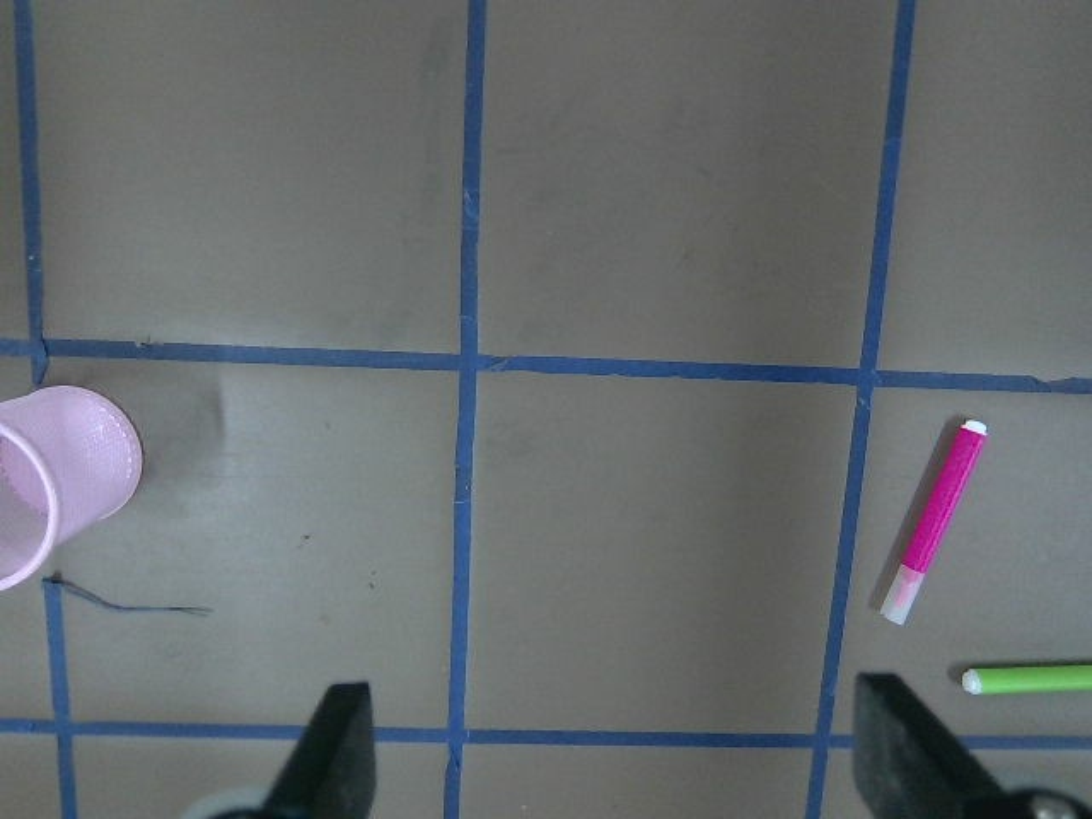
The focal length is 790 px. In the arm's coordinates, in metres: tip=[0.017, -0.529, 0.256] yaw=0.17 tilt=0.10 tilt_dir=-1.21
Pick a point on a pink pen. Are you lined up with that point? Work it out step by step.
Pink pen: at (968, 442)
Spot straight below the gripper: (563, 423)
Error right in the image ≈ 0.218 m
Error up in the image ≈ -0.015 m
Image right, in the arm's axes = (cos(yaw), sin(yaw)) = (cos(0.17), sin(0.17)) = (0.986, 0.169)
Image up, in the arm's axes = (-sin(yaw), cos(yaw)) = (-0.169, 0.986)
Move = error right × image right + error up × image up = 0.218 × (0.986, 0.169) + (-0.015) × (-0.169, 0.986) = (0.217, 0.022) m
New position = tip + move = (0.017, -0.529) + (0.217, 0.022) = (0.234, -0.507) m
Length of the move = √(0.217² + 0.022²) = 0.218 m
Lined up (within 0.02 m)? 0.218 ≥ 0.02, so no
